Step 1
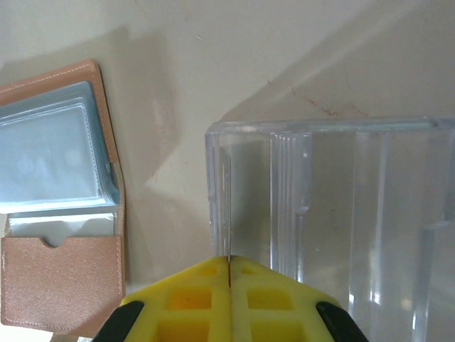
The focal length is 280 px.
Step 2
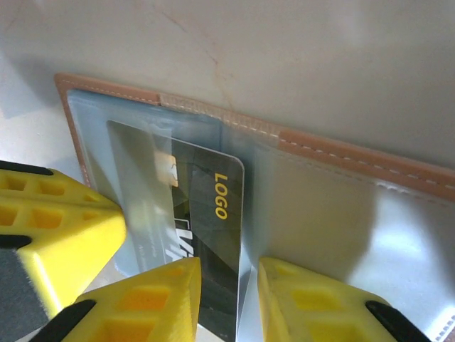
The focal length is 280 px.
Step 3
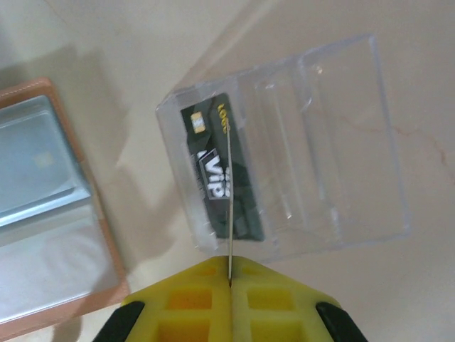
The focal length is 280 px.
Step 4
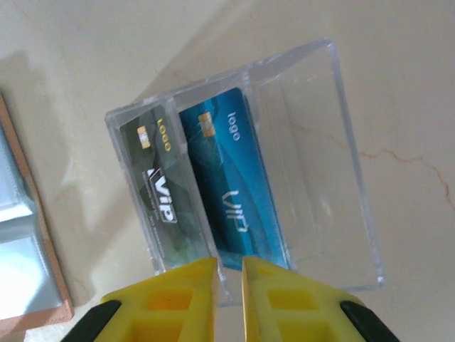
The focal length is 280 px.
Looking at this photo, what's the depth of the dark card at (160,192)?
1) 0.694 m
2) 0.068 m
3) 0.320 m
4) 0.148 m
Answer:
4
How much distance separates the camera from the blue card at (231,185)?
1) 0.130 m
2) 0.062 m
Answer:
1
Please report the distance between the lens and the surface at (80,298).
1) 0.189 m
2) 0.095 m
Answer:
1
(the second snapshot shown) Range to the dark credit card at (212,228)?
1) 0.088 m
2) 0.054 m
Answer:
1
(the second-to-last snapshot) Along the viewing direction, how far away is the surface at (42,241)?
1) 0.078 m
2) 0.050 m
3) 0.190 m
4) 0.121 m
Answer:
3
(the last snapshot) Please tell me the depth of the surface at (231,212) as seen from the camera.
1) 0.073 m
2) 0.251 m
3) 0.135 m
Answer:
3
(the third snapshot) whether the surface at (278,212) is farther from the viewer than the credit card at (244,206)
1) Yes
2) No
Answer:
1
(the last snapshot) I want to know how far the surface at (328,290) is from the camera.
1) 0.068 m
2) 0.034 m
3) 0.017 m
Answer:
1
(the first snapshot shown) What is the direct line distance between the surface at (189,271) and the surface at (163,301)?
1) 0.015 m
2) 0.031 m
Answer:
1
